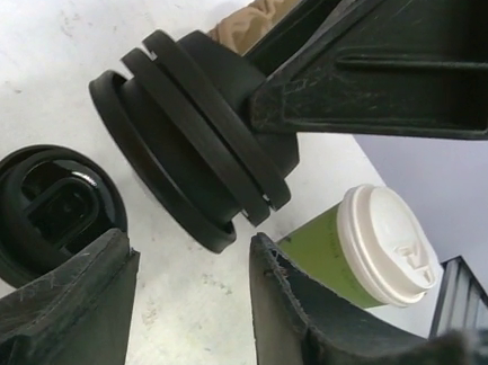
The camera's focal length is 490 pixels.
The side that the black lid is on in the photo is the left.
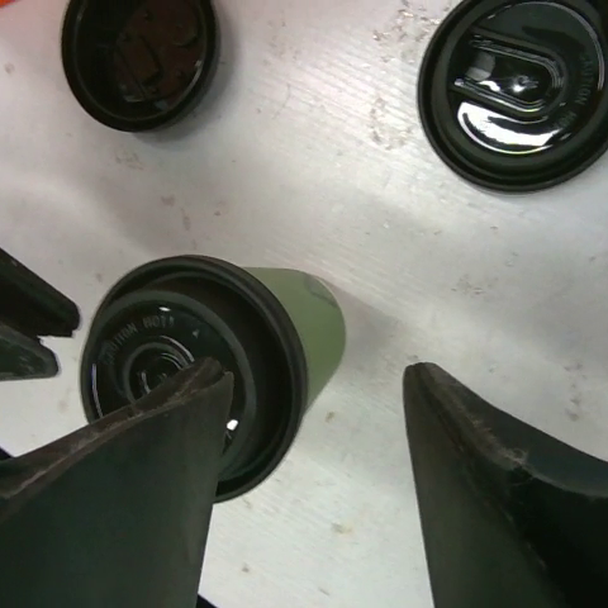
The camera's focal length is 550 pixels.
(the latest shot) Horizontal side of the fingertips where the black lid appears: left
